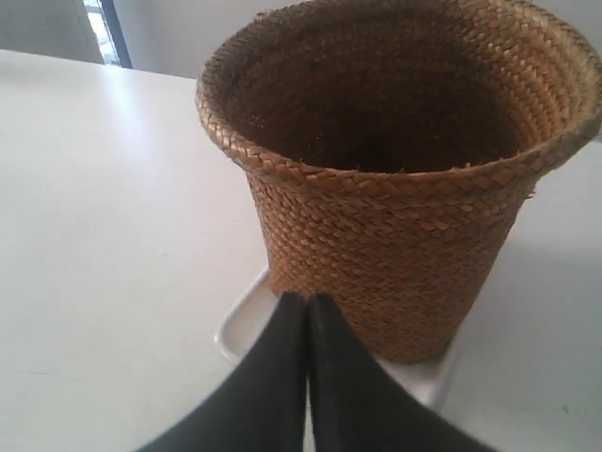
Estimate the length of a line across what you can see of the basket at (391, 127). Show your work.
Physical size ≈ 24.3 cm
Edges: (241, 30), (512, 223)
Apparent size = √((512 - 241)² + (223 - 30)²) = 333 px
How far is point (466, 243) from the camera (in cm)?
27.4
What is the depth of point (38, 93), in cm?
82.7
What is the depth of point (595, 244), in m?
0.50
